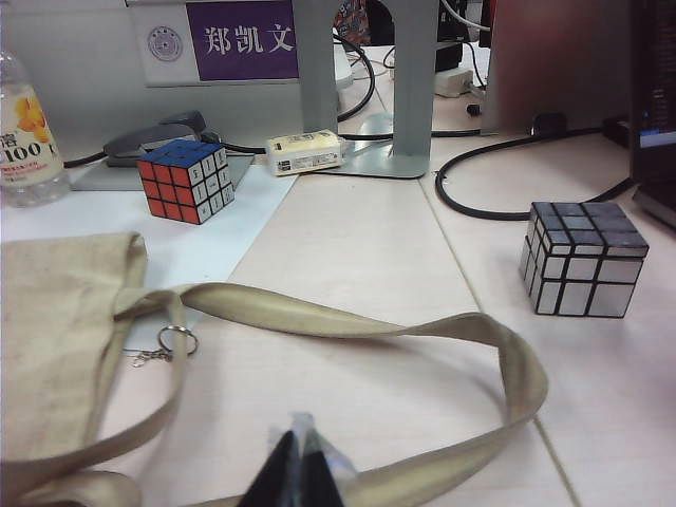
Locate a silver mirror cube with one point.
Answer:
(582, 260)

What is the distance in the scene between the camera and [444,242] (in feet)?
1.343

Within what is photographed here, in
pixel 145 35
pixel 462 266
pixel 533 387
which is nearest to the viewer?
pixel 533 387

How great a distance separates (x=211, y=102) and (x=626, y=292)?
469 mm

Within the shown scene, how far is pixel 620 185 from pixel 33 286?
20.49 inches

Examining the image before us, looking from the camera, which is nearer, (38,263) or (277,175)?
(38,263)

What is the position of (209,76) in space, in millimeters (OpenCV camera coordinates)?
(-153, -200, 550)

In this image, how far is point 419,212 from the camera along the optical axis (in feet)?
1.491

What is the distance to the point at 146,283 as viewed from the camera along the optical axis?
14.71 inches

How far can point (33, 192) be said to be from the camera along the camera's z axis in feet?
1.605

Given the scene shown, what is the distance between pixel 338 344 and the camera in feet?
1.014

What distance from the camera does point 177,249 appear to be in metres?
0.415

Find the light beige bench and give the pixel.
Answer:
(360, 254)

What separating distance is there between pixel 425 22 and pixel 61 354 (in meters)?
0.432

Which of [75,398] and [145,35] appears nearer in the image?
[75,398]

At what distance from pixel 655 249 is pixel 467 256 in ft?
0.493

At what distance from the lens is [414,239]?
1.365 ft

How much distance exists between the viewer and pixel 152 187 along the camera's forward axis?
44.9cm

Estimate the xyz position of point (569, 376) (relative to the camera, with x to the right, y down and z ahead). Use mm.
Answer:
(131, 72, 281)
